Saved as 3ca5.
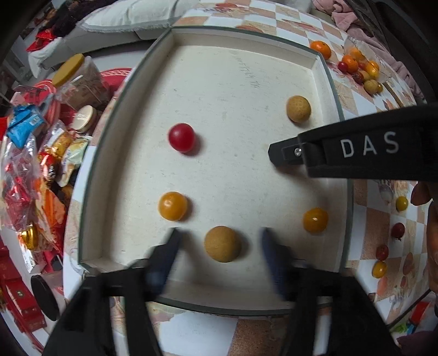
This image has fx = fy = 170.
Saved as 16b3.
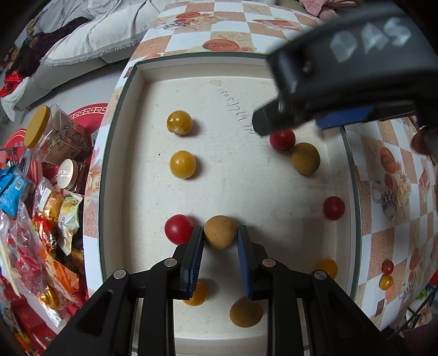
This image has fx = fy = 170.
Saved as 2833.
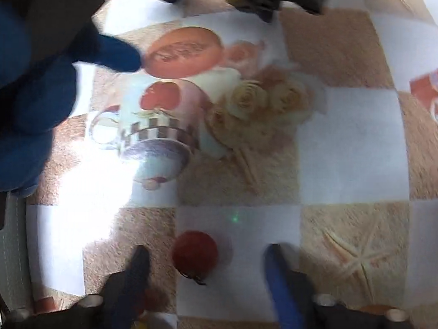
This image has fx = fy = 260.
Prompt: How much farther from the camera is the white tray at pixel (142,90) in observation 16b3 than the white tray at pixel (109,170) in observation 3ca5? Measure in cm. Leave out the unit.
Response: 3.8

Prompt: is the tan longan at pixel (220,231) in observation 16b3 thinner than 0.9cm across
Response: no

